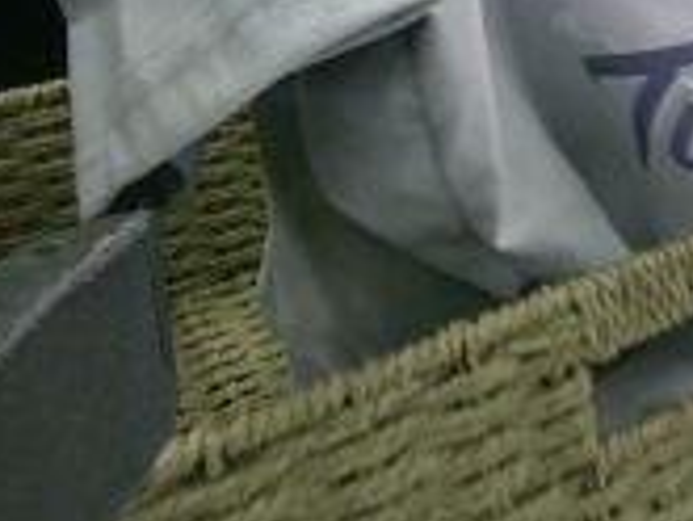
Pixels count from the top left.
Nearer to camera: the point at <497, 237>, or the point at <56, 128>?
1. the point at <497, 237> 2. the point at <56, 128>

1

the depth at the point at <636, 81>?
1. 197 mm 2. 380 mm

1

Distance, the point at <56, 128> to the point at <636, 81>?
1. 120 mm 2. 56 mm 3. 260 mm

3

